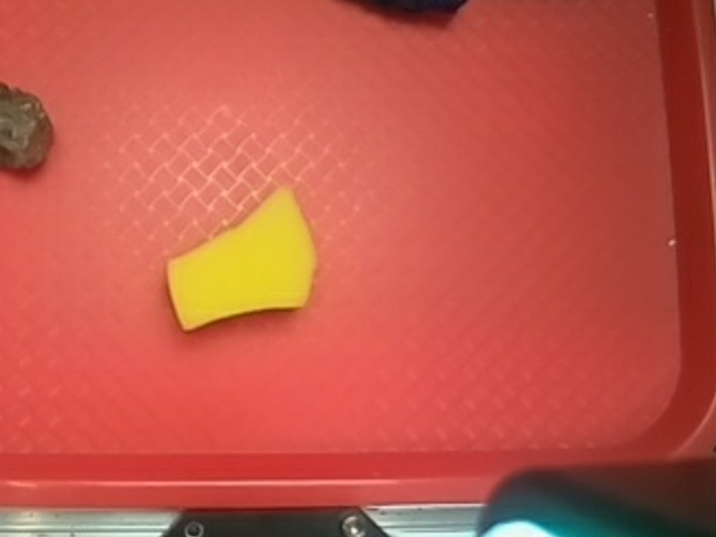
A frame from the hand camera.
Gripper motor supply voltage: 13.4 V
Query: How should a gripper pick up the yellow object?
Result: Grip it gently across its narrower end
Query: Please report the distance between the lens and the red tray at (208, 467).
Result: 26.7 cm
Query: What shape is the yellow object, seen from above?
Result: A flared wedge, wider at one end
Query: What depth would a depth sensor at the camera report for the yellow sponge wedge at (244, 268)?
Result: 26.7 cm
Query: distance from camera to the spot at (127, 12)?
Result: 28.7 cm
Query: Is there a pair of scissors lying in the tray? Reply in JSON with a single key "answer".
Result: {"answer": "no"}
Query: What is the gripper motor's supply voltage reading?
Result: The gripper motor supply voltage reads 13.4 V.
